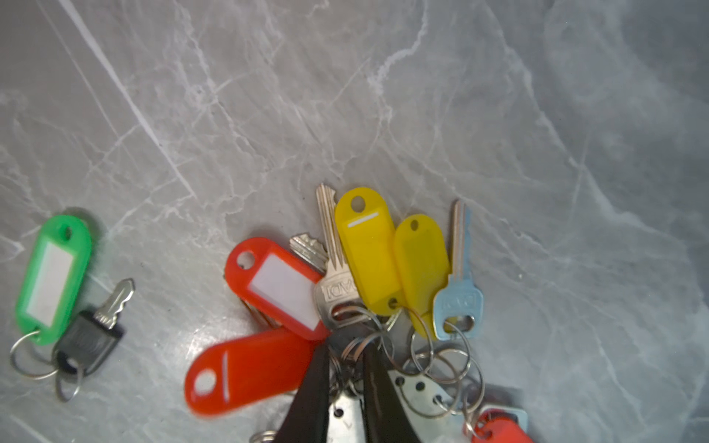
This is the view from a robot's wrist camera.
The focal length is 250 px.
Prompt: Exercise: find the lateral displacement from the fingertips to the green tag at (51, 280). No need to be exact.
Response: Approximately 11 cm to the left.

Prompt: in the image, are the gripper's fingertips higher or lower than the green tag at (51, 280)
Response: In the image, the gripper's fingertips appear lower than the green tag at (51, 280).

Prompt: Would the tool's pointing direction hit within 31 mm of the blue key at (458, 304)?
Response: no

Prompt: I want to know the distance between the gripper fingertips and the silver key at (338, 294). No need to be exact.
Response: 2 cm, roughly.

